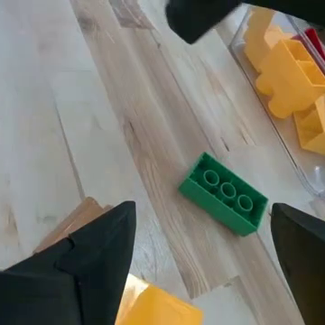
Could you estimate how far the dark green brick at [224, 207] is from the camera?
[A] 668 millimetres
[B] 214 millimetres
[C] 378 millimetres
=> B
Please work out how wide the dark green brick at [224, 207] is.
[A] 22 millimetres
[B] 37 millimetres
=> B
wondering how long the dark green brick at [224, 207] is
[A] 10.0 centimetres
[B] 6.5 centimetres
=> B
